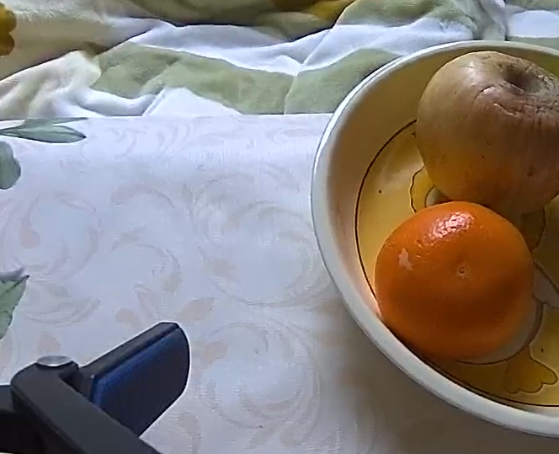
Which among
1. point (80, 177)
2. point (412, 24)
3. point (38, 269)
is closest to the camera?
point (38, 269)

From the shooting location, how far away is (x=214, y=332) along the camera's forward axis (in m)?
0.242

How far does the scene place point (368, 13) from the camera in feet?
1.827

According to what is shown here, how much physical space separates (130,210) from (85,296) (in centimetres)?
4.5

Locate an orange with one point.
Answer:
(455, 279)

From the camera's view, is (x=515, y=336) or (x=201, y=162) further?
(x=201, y=162)

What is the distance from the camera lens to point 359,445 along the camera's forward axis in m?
0.216

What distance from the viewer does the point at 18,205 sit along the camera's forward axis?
10.84 inches

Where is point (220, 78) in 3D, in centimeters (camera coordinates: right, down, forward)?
(-5.6, -13.5, 56.9)

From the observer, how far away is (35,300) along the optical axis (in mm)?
248

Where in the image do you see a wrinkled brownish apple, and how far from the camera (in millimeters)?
[498,131], 219 millimeters

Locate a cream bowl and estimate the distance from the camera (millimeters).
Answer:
(338, 237), 229 millimeters

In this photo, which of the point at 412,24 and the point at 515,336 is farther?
the point at 412,24

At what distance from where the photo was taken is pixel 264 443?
8.56 inches

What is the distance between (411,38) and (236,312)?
34.9cm

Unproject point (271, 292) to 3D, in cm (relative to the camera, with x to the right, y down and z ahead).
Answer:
(-0.3, 2.6, 25.2)

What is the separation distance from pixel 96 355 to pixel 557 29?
24.77 inches

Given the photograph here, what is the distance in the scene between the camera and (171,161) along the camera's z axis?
0.952 feet

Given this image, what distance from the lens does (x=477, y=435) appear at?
21.6 centimetres

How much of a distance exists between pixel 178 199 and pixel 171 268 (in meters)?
0.035
